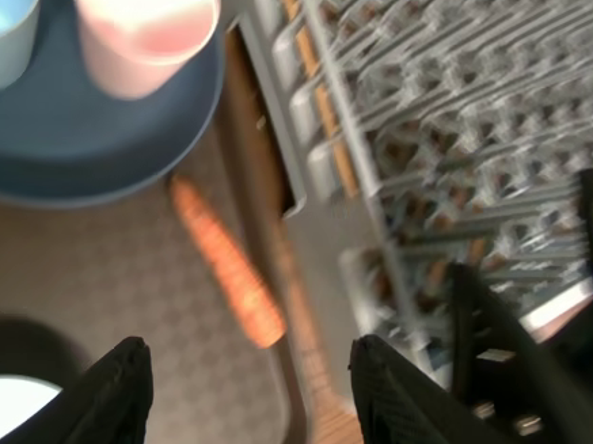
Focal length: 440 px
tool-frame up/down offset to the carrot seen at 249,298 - Down by 12cm.
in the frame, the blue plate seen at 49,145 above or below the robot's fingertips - Above.
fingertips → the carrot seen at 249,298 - 20cm.
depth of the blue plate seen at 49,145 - 28cm.
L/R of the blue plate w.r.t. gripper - Left.
